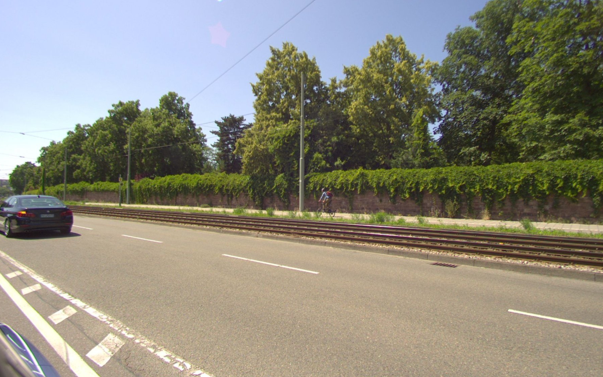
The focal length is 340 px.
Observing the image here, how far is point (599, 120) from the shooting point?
17.1 m

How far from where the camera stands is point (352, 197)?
23768mm

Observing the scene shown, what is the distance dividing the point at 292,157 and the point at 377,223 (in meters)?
12.1

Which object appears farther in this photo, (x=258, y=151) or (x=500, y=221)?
(x=258, y=151)

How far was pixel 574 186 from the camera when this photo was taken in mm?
15912

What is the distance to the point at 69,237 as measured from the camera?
10.9m

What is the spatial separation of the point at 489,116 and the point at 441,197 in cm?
946

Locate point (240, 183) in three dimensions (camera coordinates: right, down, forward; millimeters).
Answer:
(-5666, -451, 31082)

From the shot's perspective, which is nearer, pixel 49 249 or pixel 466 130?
pixel 49 249

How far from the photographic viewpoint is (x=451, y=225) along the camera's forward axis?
47.9ft

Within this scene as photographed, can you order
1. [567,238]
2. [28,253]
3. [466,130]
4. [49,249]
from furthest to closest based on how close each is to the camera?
[466,130] → [567,238] → [49,249] → [28,253]

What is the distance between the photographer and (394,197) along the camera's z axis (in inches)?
853

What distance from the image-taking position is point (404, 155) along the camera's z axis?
909 inches

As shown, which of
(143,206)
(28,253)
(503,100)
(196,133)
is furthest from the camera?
(196,133)

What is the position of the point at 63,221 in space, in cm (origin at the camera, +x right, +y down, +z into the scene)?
(-832, 112, 1160)

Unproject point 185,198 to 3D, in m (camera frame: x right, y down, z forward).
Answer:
(-13.07, 1.09, 37.55)

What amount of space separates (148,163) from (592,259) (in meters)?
54.7

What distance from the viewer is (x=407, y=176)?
20939mm

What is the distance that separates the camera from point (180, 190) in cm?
3764

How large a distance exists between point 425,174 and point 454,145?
31.5 feet

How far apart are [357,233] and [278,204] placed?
635 inches

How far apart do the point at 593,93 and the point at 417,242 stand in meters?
15.8
